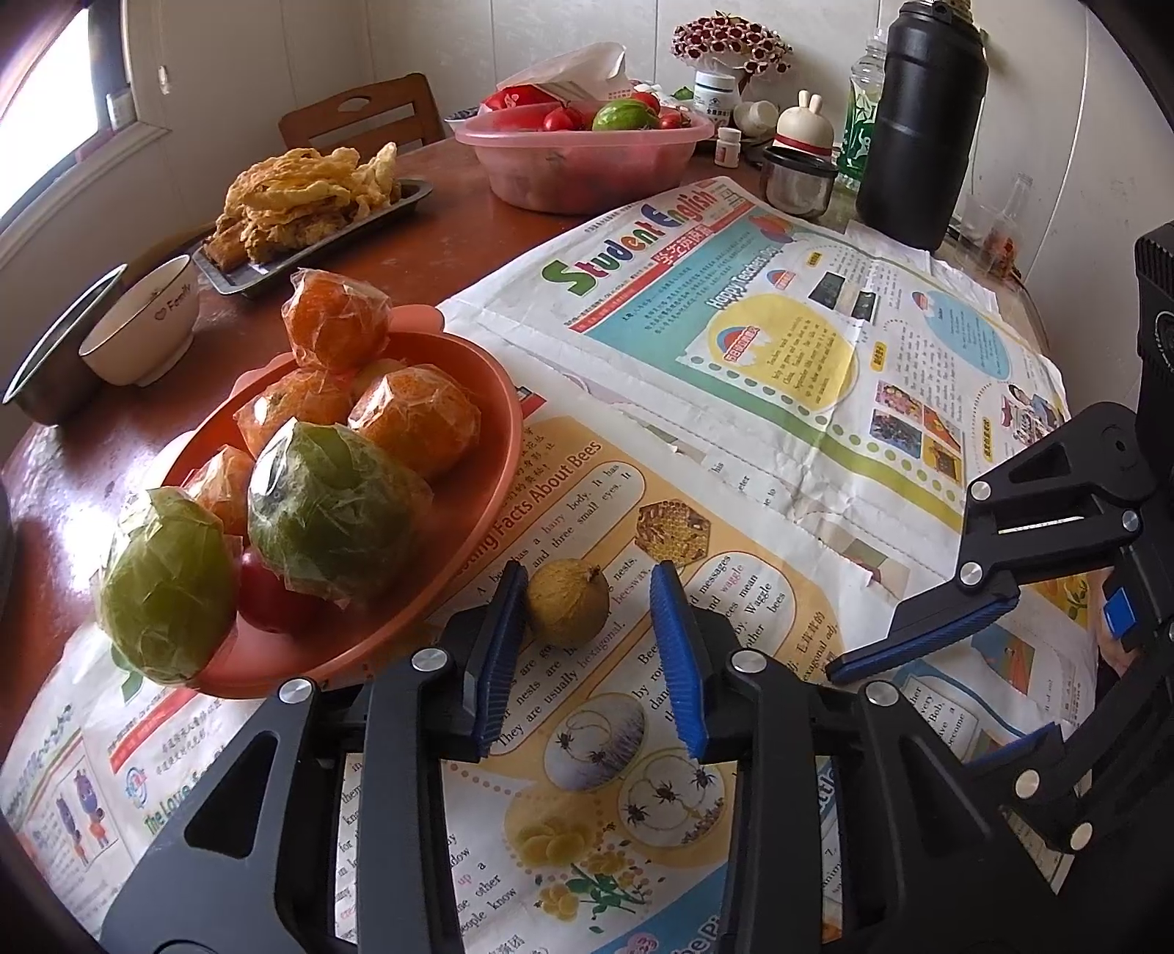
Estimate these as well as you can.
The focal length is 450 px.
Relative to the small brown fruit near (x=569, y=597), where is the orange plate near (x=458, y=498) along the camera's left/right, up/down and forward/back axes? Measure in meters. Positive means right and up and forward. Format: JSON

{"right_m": -0.035, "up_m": 0.022, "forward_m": 0.030}

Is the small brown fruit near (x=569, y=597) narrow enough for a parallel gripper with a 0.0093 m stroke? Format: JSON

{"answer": false}

